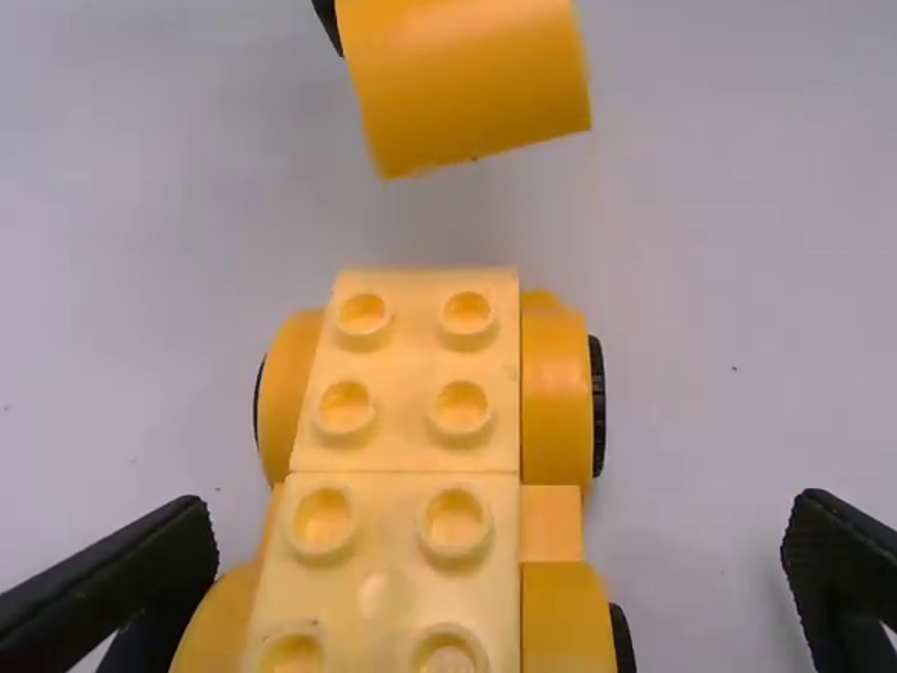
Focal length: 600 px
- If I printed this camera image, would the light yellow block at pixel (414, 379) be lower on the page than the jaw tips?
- No.
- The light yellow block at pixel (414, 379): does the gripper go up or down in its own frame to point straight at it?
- Shift up.
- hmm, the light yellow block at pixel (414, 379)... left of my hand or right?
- Going by the photo, left.
